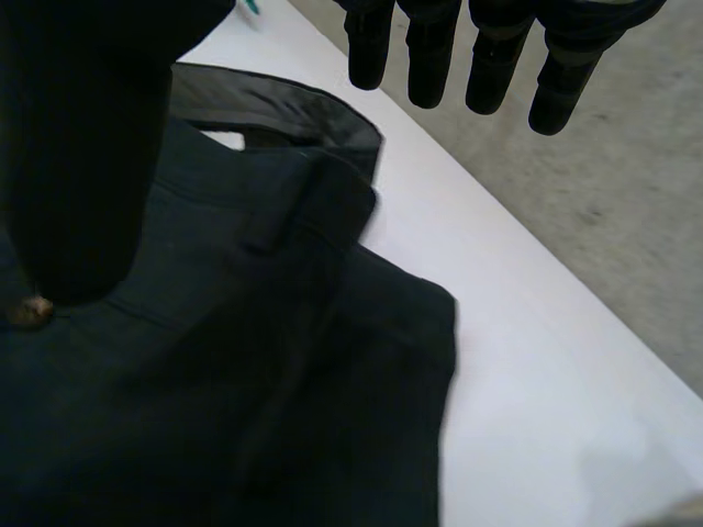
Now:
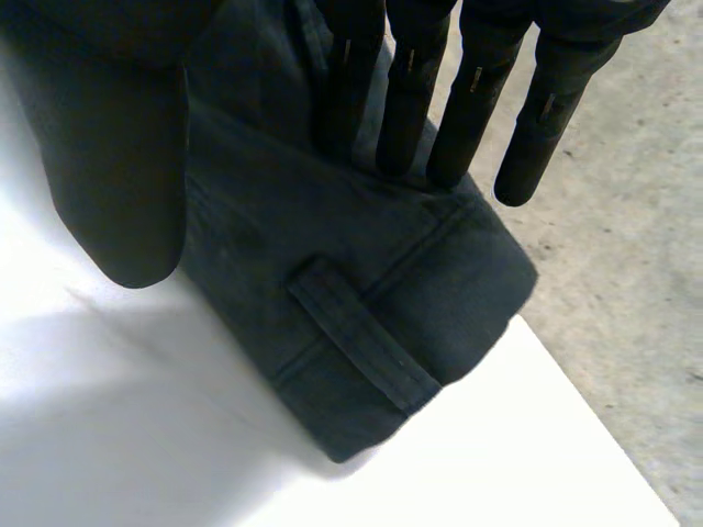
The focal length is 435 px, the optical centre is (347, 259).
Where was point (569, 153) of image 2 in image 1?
[603, 117]
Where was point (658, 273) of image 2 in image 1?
out of view
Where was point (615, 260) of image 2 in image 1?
[666, 217]
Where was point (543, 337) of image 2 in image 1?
[605, 298]
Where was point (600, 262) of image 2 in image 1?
[651, 221]
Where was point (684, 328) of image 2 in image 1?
out of view
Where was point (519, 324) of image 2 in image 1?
[577, 291]
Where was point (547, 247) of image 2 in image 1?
[596, 213]
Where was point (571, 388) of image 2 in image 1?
[637, 343]
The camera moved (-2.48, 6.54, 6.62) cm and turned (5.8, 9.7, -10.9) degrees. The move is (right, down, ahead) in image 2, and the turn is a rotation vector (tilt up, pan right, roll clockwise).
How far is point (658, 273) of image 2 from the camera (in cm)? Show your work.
Match in image 1: out of view, so can't triangulate
Depth by eye ≈ 46.7 cm
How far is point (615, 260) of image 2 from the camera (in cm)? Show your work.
Match in image 1: (666, 217)
Lens distortion: small
With the camera's turn undone = (666, 217) rotated by (-5.8, -9.7, 10.9) degrees = (563, 311)
Parallax in x = 563 − 615 = -52 px
Pixels from centre = 563 − 347 = 216 px
Depth = (focal length × move right − pixels from centre × move ahead) / parallax = (435 × (-2.48) − 216 × 6.62) / (-52) = (-1078.8 − 1429.92) / (-52) = -2508.72 / (-52) = 48.2 cm
